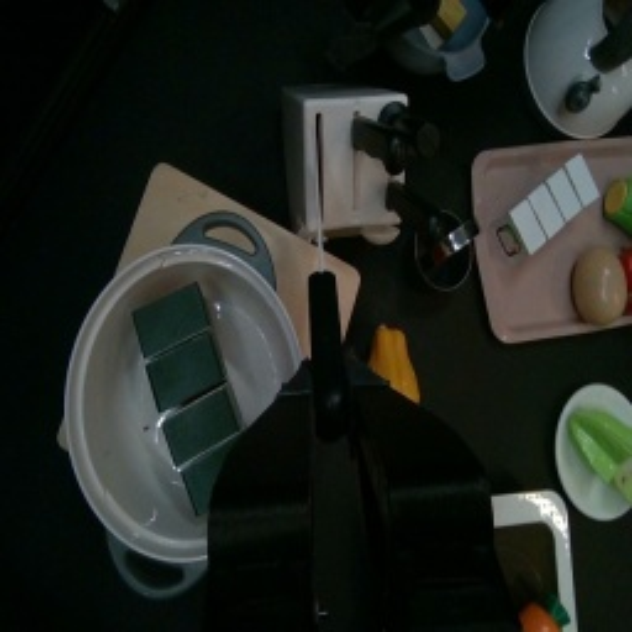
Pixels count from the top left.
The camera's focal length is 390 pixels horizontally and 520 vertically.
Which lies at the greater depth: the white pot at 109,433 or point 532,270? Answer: Point 532,270 is further.
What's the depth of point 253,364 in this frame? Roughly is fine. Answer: Somewhere near 240 mm.
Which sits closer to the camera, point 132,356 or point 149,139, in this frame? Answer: I'd say point 132,356.
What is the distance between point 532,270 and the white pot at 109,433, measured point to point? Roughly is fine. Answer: Estimated: 381 mm.
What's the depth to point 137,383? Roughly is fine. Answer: 230 mm, roughly.
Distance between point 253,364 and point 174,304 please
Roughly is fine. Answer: approx 59 mm
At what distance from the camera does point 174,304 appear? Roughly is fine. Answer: It's about 201 mm away.
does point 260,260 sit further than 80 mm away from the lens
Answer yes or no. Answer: Yes.
